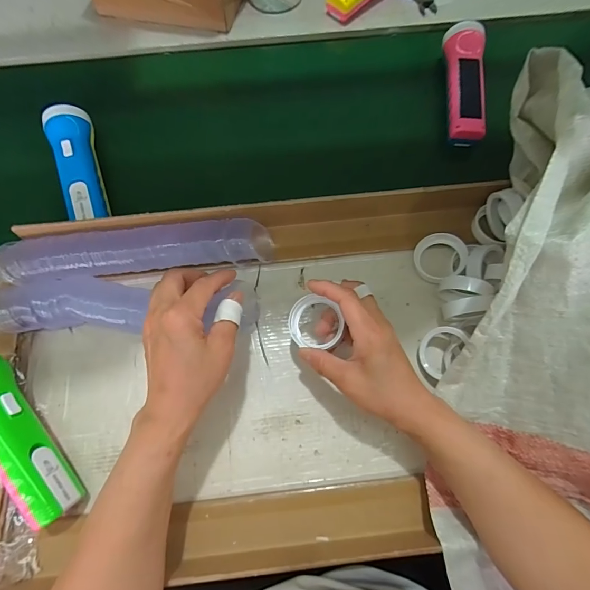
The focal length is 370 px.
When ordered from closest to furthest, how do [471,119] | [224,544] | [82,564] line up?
1. [82,564]
2. [224,544]
3. [471,119]

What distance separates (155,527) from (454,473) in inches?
9.01

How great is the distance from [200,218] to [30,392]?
24.7 cm

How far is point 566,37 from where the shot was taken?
0.603m

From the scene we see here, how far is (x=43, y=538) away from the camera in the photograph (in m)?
0.340

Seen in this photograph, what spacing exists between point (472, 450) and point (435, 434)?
2.7 cm

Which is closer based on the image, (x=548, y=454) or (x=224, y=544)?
(x=548, y=454)

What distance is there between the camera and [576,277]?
257 millimetres

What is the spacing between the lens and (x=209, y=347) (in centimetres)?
28.8

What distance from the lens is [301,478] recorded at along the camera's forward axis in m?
0.359

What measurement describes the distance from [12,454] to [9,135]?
1.678 feet

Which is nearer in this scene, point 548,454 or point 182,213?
point 548,454

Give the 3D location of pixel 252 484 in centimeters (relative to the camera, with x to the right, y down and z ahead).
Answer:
(-4.1, 18.3, 36.0)

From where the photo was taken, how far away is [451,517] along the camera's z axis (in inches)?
12.37

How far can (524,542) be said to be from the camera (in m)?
0.266

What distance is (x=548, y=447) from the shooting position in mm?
294

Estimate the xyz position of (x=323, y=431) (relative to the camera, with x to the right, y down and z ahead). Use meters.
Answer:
(0.028, 0.136, 0.373)

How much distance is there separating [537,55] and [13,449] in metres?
0.581

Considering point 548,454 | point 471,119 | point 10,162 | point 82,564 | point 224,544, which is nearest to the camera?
point 82,564

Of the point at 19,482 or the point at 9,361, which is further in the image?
the point at 9,361

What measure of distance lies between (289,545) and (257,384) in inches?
5.78

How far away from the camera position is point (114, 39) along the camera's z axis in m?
0.545

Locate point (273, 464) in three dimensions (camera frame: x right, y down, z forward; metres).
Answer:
(-0.021, 0.165, 0.364)
